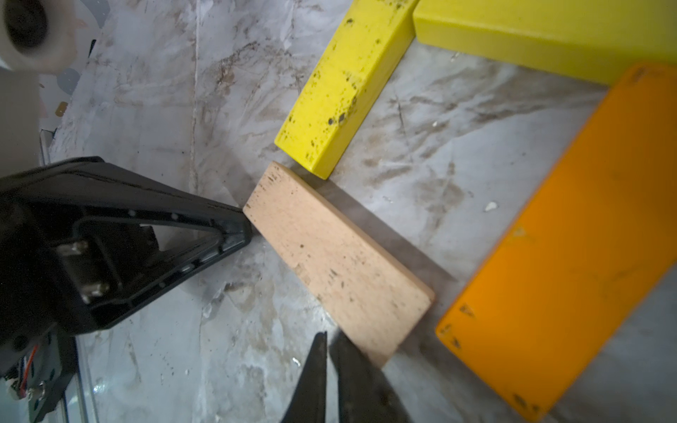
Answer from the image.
Question: Could you figure out which of the point at (187, 407) and the point at (336, 344) is farther away?
Answer: the point at (187, 407)

Question: Give me the range from the camera to the point at (177, 212). In cm, please. Roughly is fine.
Answer: 11 centimetres

Question: Quick one: depth of the point at (118, 326) (cm)? Roughly is fine.
Answer: 18 centimetres

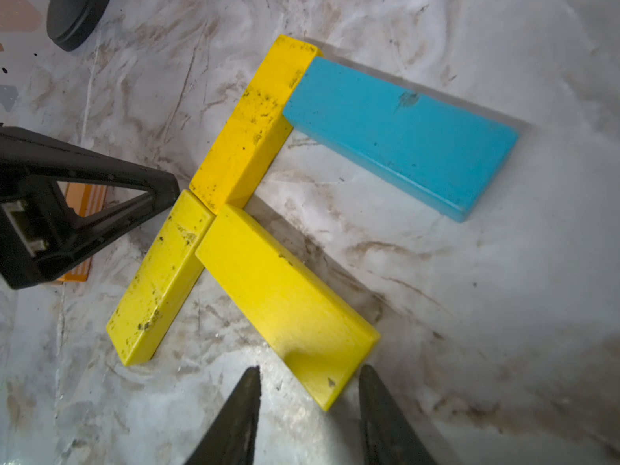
Question: Could you figure out which of the point at (407, 149) and the point at (263, 111) is farther away?
Answer: the point at (263, 111)

Question: Give me the range from the camera to the point at (608, 409). In cm, please. Roughly is fine.
Answer: 7 centimetres

Question: Quick one: depth of the point at (533, 32) (cm)? Roughly is fine.
Answer: 10 centimetres

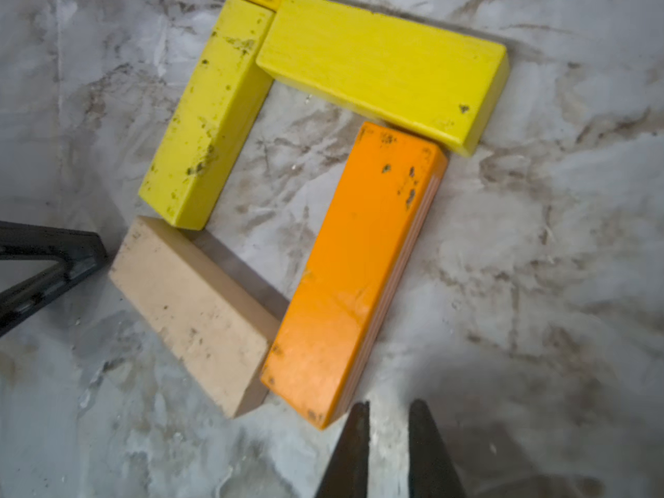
Question: Could you figure out which of the point at (57, 88) and the point at (368, 398) is farther away?
Answer: the point at (57, 88)

Question: Give me the range from the camera to the point at (3, 446). In cm, please. Roughly is fine.
Answer: 23 centimetres

Question: Quick one: depth of the point at (53, 363) (cm)? Roughly is fine.
Answer: 21 centimetres

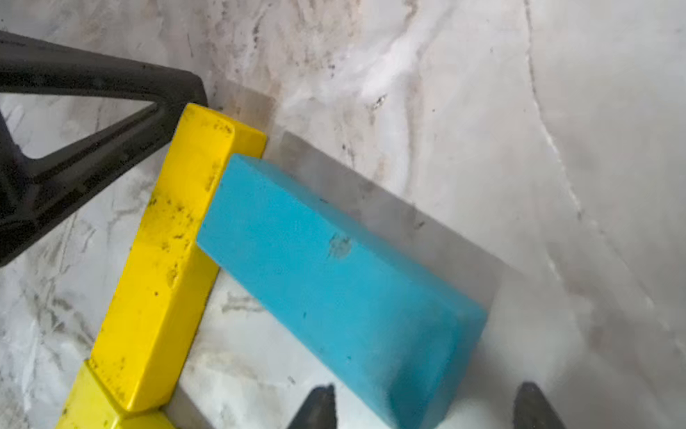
Question: Could you figure out which of the point at (192, 401) and the point at (545, 304) is farther away?
Answer: the point at (192, 401)

Question: Give me the range from the camera to the point at (231, 35). In cm, please. Roughly is fine.
Answer: 18 centimetres

Question: Quick one: depth of the point at (61, 385) (cm)? Roughly is fine.
Answer: 22 centimetres

